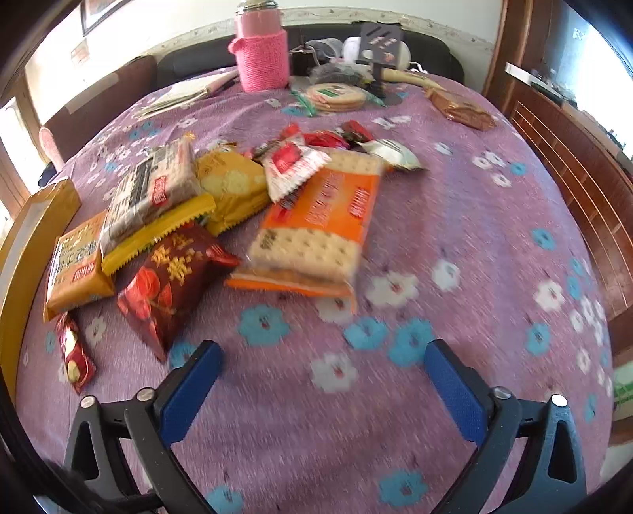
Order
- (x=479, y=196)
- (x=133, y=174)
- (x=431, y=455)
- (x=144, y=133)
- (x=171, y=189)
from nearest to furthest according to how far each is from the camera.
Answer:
(x=431, y=455) → (x=171, y=189) → (x=133, y=174) → (x=479, y=196) → (x=144, y=133)

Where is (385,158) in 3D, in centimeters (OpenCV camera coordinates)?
(4.9, -8.8, 17.0)

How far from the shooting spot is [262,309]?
12.5cm

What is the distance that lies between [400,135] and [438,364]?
213 mm

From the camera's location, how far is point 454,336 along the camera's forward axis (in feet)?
0.367

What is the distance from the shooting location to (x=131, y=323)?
4.17 inches

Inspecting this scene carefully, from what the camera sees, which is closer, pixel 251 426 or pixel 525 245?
pixel 251 426

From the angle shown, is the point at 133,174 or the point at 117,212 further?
the point at 133,174

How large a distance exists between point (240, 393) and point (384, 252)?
11.1cm

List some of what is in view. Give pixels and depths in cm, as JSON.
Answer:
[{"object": "yellow packet", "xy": [234, 186], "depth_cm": 14.6}, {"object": "dark red packet", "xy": [170, 277], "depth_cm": 10.4}, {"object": "orange cracker pack", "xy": [317, 229], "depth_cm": 12.8}, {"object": "grey-wrapped cracker pack", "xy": [154, 186], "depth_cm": 11.2}, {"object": "brown packet", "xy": [461, 109], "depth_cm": 22.5}]

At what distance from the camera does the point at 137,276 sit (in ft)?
0.323

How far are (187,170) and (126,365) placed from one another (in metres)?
0.124

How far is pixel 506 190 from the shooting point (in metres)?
0.168

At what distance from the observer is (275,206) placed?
136 millimetres

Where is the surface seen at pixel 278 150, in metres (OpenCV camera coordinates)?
(-0.032, -0.088, 0.158)

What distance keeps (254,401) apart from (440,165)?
21.9 cm

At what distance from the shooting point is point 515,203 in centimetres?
16.0

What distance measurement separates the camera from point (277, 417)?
0.320 feet
